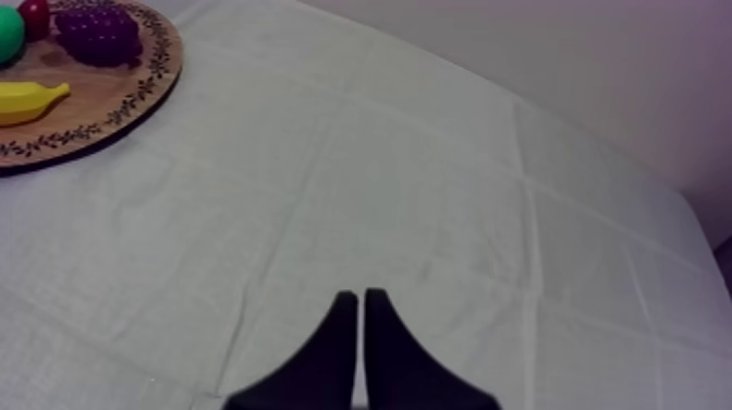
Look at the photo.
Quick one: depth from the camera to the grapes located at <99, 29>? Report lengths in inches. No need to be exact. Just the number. 15
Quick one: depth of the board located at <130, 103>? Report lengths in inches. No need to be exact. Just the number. 15
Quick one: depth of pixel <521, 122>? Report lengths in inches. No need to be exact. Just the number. 22
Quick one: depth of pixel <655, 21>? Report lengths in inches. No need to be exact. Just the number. 19
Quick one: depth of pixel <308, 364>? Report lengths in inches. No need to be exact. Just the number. 3
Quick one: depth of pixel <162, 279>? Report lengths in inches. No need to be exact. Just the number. 11
